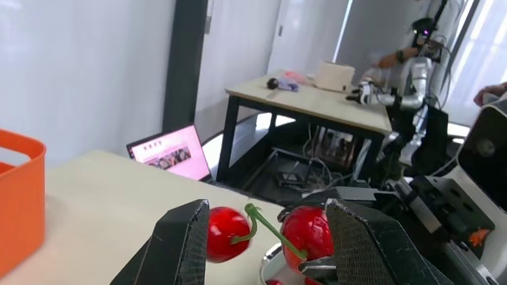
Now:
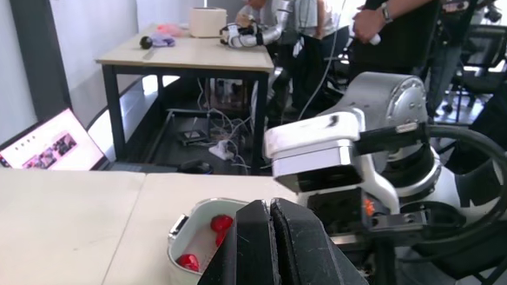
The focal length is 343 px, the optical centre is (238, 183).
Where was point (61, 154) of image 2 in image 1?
[175, 162]
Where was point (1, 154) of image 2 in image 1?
[132, 149]
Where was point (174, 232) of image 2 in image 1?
[269, 256]
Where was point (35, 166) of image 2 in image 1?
[155, 166]
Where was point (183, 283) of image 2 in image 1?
out of view
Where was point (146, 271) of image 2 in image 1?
[230, 284]
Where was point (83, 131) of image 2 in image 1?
[199, 147]
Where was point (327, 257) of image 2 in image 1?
on the gripper
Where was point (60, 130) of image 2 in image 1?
[181, 142]
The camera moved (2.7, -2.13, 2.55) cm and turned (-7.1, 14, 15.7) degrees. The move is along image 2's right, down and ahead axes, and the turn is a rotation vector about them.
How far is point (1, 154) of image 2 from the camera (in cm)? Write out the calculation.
Match in image 1: (132, 149)
Lens distortion: too large to triangulate
Depth by eye ≈ 81.5 cm
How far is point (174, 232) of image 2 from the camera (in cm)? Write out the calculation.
Match in image 1: (269, 256)
Lens distortion: small
Corrected for the turn = (269, 256) rotated by (7.1, -14, -15.7) degrees = (198, 213)
Disparity in x = 198 - 174 = 24 px
Pixels from centre = 198 - 238 = -40 px
Depth = (focal length × move right - pixels from centre × move ahead) / disparity = (343 × 2.7 - (-40) × 2.55) / 24 = (926.1 - (-102)) / 24 = 1028.1 / 24 = 42.8 cm
